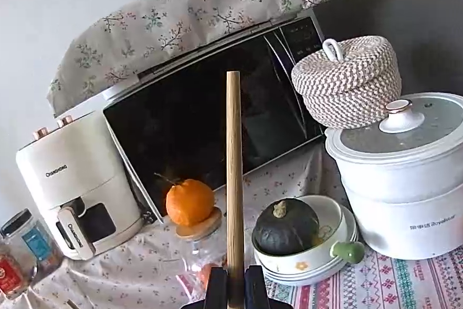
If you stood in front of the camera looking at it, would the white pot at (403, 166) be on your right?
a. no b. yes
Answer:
a
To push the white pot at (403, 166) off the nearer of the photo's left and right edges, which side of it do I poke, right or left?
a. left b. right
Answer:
a
